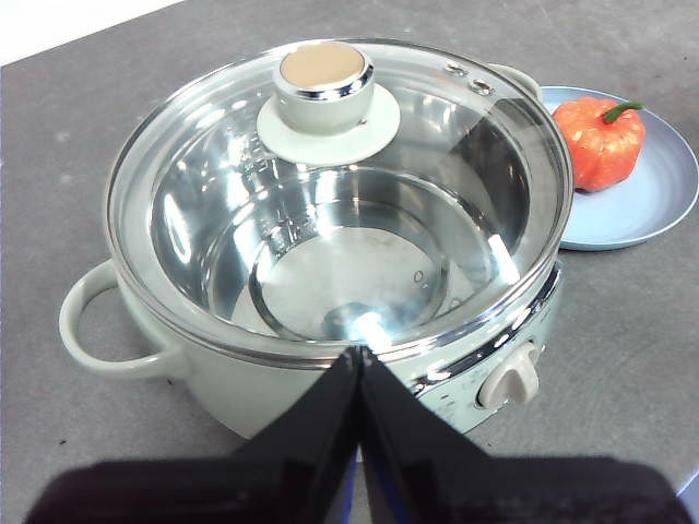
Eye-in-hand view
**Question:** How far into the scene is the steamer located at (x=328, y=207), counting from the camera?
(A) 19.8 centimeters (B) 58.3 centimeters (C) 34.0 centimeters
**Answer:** (C)

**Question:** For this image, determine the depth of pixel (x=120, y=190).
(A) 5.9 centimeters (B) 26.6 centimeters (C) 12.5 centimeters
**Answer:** (B)

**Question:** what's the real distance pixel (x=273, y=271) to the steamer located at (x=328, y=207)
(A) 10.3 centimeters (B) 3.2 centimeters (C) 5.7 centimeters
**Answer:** (C)

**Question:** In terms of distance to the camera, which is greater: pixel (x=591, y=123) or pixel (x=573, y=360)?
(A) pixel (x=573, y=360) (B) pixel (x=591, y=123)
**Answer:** (B)

